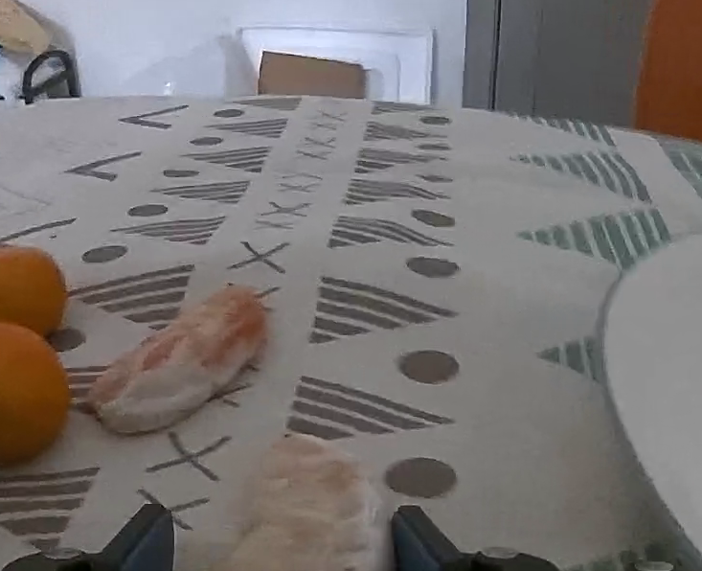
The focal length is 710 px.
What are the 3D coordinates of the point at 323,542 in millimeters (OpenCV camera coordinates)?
(-4, 43, 116)

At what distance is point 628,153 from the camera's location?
385 millimetres

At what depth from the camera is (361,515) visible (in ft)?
0.40

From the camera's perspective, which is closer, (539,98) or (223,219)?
(223,219)

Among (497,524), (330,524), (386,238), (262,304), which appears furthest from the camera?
(386,238)

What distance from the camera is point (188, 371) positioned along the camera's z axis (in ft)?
0.64

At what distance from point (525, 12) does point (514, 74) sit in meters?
0.14

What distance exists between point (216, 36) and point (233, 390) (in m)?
1.46

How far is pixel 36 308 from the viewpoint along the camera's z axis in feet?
0.71

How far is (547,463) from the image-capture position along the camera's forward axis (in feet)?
0.60

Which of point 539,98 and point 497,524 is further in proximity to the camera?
point 539,98

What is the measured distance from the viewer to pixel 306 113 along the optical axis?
42.8cm

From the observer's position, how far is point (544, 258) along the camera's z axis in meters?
0.27

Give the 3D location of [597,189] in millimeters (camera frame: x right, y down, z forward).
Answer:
(120, -48, 334)

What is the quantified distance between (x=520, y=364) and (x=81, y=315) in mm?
150

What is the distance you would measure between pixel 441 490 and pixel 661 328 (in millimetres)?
78

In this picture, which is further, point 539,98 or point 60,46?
point 60,46

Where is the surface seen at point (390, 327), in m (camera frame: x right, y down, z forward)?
(0.013, 0.014, 0.235)

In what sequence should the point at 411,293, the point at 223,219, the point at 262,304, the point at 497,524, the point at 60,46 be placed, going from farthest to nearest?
1. the point at 60,46
2. the point at 223,219
3. the point at 411,293
4. the point at 262,304
5. the point at 497,524

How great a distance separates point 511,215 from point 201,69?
1350 millimetres

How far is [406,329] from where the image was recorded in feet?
0.77

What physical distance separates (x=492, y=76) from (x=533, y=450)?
4.893 ft

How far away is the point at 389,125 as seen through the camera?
40.8 centimetres
